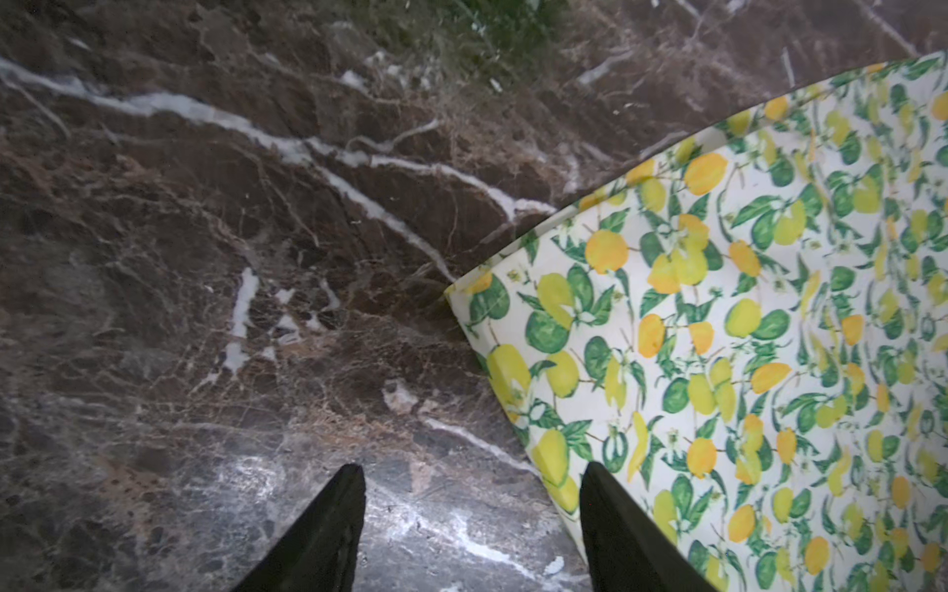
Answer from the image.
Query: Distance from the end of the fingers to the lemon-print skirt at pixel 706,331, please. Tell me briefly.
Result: The separation between the fingertips and the lemon-print skirt at pixel 706,331 measures 177mm.
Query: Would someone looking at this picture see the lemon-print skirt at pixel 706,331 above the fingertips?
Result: Yes.
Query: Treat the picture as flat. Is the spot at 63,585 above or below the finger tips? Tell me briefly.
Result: The spot at 63,585 appears below the finger tips in the picture.
